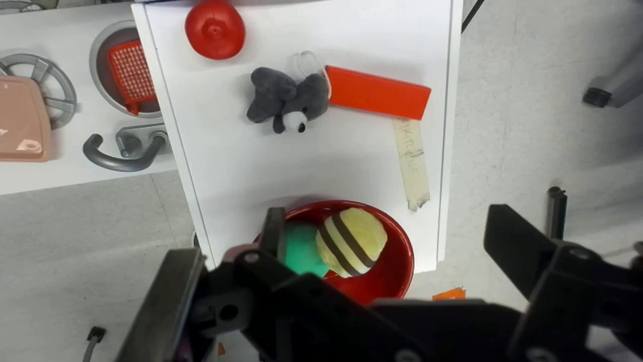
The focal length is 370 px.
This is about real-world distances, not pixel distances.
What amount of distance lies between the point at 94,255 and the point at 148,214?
0.812ft

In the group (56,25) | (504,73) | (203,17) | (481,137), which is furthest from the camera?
(481,137)

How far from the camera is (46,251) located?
1.22 metres

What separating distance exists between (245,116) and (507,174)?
127.1cm

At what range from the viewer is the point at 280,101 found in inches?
11.22

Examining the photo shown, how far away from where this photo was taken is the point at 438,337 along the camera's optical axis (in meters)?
0.08

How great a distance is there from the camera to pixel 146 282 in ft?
4.35

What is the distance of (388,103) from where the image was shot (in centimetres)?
31.1

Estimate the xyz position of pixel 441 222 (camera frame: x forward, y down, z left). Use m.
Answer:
(0.388, 0.044, -0.127)

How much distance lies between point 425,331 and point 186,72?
0.28m

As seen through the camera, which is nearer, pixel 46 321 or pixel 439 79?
pixel 439 79

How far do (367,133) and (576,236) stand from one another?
5.214 feet

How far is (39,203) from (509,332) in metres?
1.41

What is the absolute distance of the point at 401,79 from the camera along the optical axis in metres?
0.32

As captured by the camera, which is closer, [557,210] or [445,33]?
[445,33]

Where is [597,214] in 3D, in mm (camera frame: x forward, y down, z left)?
(1490, 138, -1119)

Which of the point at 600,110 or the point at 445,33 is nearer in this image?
the point at 445,33

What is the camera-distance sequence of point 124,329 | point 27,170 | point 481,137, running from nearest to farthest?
1. point 27,170
2. point 481,137
3. point 124,329

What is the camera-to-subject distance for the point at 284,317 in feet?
0.31

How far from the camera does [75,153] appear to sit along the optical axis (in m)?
0.67

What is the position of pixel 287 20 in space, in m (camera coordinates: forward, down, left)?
(0.288, -0.125, 0.026)

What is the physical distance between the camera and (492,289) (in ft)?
5.24

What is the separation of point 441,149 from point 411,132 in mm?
36
